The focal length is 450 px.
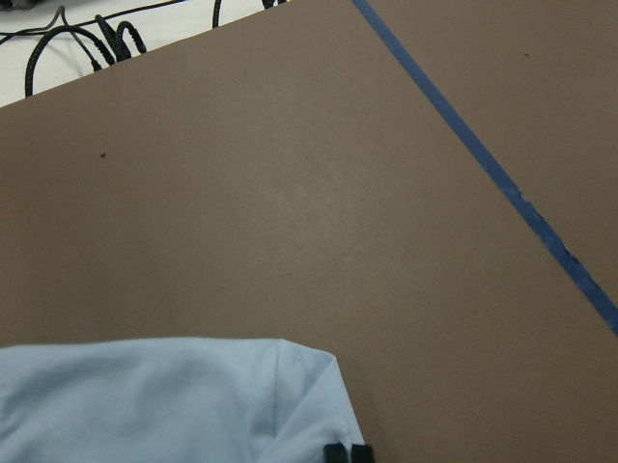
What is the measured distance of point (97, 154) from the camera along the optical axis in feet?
0.964

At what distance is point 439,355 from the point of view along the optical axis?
0.726ft

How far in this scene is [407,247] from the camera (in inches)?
9.84

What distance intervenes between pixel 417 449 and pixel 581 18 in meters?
0.322

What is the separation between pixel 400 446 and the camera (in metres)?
0.203

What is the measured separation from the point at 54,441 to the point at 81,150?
0.178 metres

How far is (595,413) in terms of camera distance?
20.5 cm

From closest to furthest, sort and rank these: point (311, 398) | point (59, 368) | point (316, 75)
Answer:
point (311, 398), point (59, 368), point (316, 75)

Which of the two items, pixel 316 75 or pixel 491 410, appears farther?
pixel 316 75

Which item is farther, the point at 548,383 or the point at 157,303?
the point at 157,303

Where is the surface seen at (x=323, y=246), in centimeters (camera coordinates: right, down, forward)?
(0.7, 0.9, 25.3)

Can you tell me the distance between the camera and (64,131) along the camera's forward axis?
305 millimetres

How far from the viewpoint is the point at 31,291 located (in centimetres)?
25.0

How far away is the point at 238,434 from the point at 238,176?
14.9cm

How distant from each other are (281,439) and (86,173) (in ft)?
0.679

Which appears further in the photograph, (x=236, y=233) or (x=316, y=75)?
(x=316, y=75)

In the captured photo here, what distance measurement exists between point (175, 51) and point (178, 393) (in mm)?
249

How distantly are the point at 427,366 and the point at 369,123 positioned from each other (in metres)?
0.156

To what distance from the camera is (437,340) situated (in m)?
0.225

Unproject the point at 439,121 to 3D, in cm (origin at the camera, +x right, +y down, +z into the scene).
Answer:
(8.4, -7.1, 29.1)

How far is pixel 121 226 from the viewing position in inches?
10.52

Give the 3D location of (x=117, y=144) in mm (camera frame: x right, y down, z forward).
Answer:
(-128, -57, 297)

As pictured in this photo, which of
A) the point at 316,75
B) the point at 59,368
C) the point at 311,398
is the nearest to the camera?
the point at 311,398
